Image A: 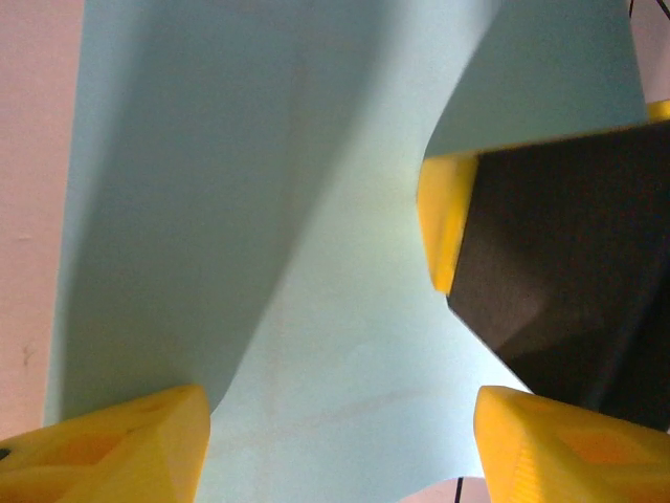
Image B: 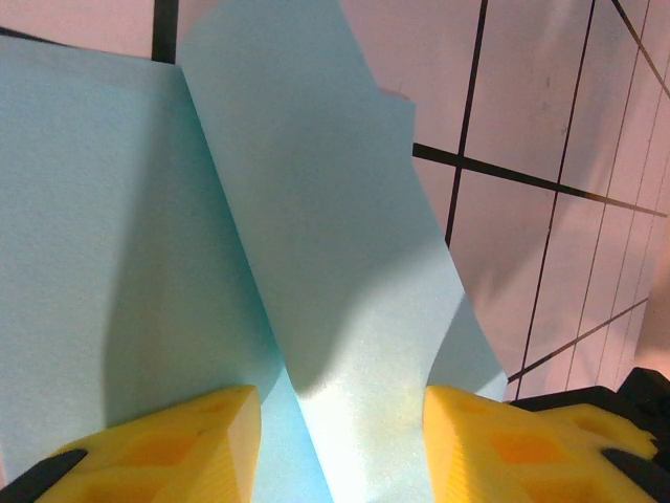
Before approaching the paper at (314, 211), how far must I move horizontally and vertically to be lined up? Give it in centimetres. left: 0.5 centimetres, then up: 4.6 centimetres
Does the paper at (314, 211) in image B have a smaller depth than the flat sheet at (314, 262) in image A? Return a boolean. true
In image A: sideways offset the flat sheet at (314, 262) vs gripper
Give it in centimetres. left: 0.6 centimetres
